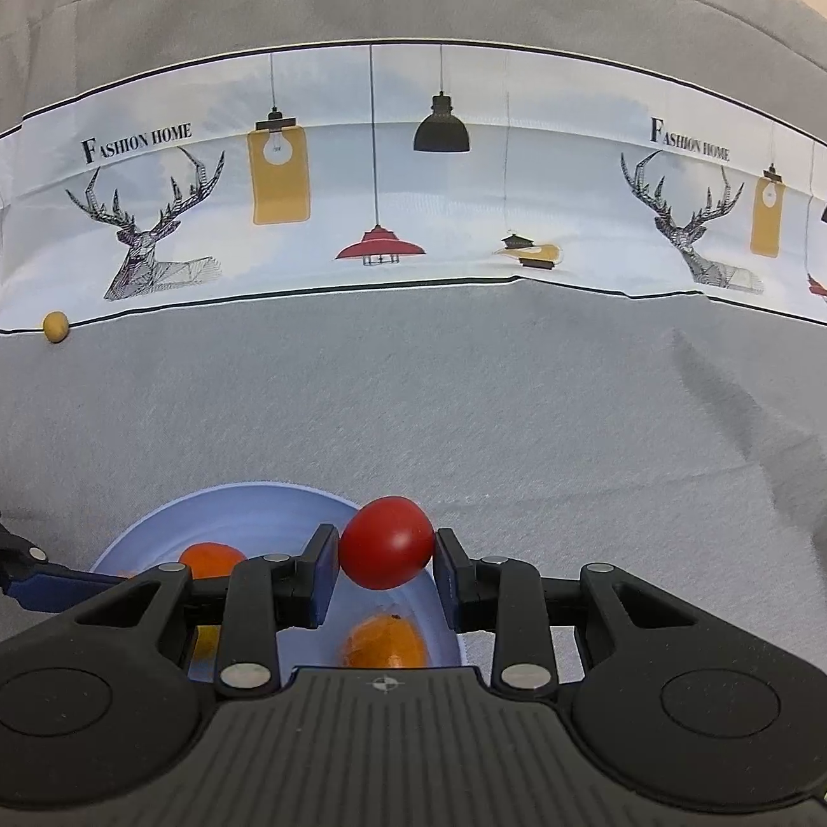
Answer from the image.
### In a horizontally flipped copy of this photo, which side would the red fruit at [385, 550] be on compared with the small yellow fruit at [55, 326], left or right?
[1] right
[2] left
[2] left

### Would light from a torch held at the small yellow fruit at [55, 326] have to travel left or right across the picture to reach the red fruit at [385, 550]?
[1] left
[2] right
[2] right

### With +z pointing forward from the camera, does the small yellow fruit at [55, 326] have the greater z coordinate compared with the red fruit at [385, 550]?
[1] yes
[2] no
[1] yes

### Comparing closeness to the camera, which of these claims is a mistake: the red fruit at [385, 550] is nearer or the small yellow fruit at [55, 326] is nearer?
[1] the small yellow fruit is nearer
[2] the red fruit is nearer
[1] the small yellow fruit is nearer

